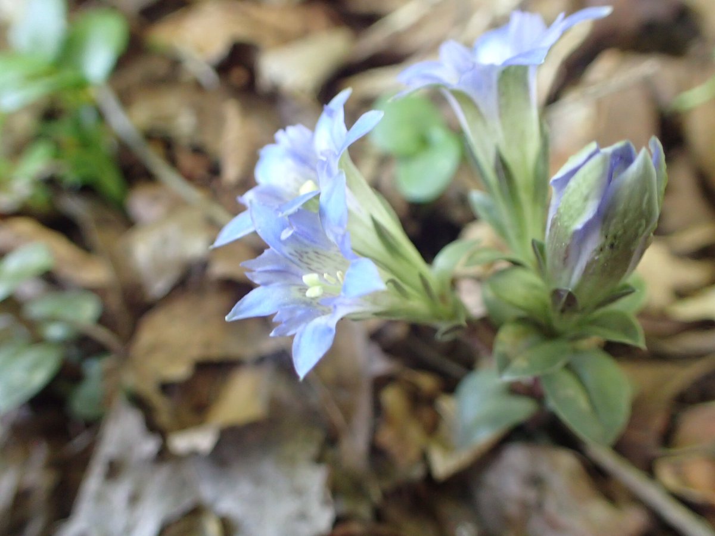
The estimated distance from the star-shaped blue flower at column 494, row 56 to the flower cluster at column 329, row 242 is 40 mm.
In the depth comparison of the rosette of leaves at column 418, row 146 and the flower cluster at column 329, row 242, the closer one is the flower cluster.
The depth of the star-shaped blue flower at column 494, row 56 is 114 mm.
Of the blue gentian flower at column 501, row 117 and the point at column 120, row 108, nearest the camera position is the blue gentian flower at column 501, row 117.
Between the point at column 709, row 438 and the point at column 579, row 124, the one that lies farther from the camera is the point at column 579, row 124.
